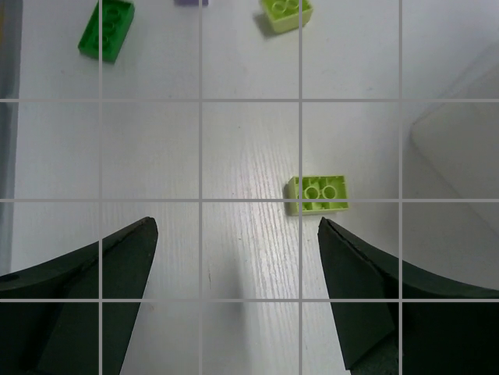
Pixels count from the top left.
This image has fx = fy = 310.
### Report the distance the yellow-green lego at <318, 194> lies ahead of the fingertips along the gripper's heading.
84 millimetres.

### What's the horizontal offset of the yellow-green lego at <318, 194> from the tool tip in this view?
65 millimetres right.

